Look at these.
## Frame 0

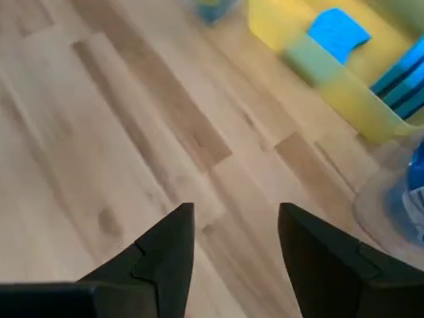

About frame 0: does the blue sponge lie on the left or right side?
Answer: right
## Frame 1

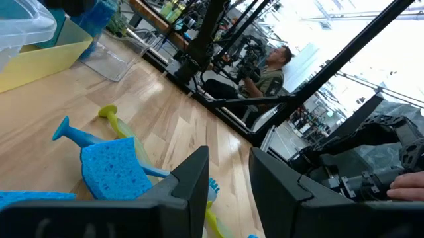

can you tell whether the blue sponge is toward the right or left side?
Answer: left
